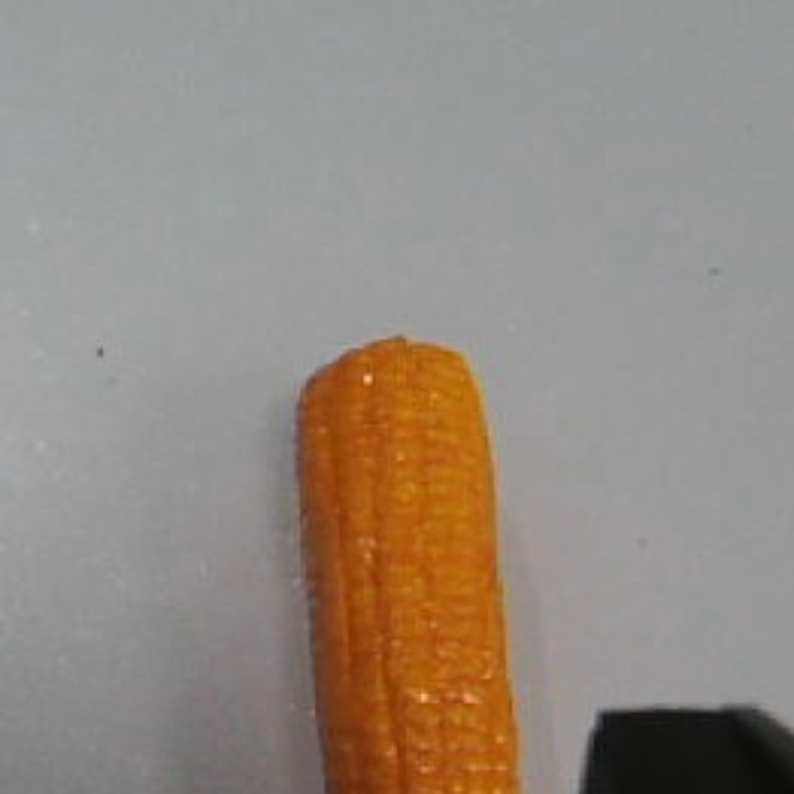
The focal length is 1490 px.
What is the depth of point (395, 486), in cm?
31.3
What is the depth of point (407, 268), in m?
0.397
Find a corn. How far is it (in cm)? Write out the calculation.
Pixel: (407, 647)
Edge pixels: (315, 670), (508, 654)
Size in the image = √((508 - 315)² + (670 - 654)²) = 194 px
Actual size ≈ 3.9 cm
Distance from the camera = focal length × actual size / size in the image = 1490 × 3.9 / 194 = 30.0 cm
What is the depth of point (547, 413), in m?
0.371
